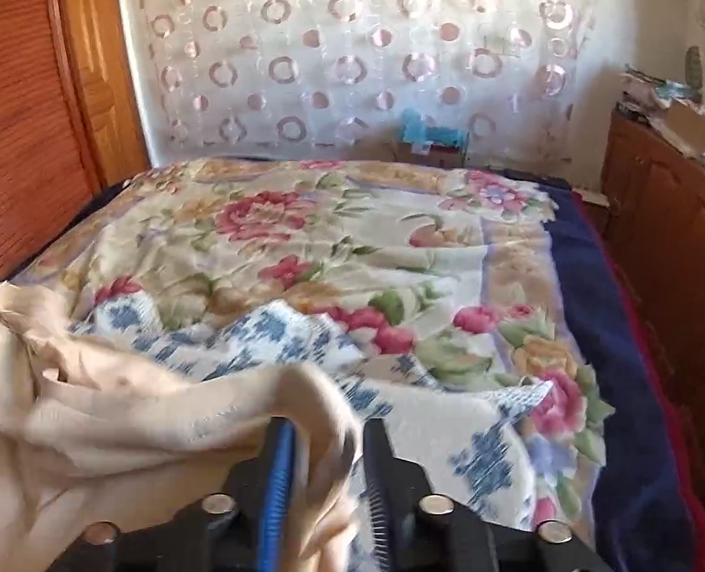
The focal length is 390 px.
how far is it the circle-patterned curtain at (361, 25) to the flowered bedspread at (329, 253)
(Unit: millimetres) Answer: about 1261 mm
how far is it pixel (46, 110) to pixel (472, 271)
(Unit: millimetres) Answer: about 1218 mm
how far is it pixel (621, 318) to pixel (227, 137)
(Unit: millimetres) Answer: about 1888 mm
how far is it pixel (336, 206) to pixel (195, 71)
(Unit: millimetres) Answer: about 1317 mm
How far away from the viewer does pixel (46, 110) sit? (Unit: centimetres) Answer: about 82.0 cm
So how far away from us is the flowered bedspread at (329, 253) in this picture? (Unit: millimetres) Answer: about 868 mm
